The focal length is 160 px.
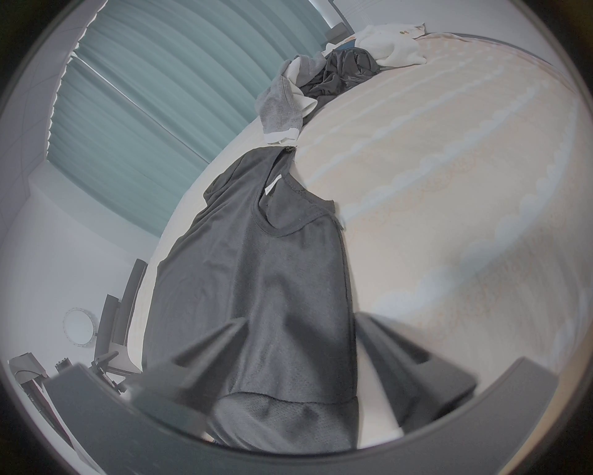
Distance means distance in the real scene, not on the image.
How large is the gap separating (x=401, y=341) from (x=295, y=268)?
0.087 m

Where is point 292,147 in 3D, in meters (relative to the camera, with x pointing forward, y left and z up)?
(0.244, 0.006, 0.148)

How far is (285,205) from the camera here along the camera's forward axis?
0.177 metres

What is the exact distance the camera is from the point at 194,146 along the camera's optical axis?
51.39 inches

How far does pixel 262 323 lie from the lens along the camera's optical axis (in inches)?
4.50

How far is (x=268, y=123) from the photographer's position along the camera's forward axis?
0.309m

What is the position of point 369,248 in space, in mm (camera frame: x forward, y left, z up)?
(101, -49, -7)

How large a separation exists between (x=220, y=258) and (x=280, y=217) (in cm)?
11.4

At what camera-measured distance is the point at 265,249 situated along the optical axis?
0.161 m

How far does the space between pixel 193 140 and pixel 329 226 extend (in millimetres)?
1804

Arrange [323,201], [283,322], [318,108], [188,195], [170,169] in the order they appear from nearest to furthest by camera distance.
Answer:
1. [283,322]
2. [323,201]
3. [318,108]
4. [188,195]
5. [170,169]

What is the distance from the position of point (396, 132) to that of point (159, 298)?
1.953 feet

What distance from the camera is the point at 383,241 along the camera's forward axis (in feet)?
0.317

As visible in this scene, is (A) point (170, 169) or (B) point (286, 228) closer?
(B) point (286, 228)

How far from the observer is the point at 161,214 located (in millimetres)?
1835

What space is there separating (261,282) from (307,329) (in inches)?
2.44

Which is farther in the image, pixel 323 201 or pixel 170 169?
pixel 170 169

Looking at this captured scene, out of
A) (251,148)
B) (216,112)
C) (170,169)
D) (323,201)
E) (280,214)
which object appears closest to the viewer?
(323,201)

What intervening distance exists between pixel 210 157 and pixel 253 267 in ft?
5.750

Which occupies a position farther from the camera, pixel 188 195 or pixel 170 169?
pixel 170 169

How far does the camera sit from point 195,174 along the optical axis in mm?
1538

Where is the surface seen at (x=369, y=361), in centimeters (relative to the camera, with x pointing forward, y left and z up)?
(6.6, -3.8, -6.4)

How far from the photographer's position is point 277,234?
160mm
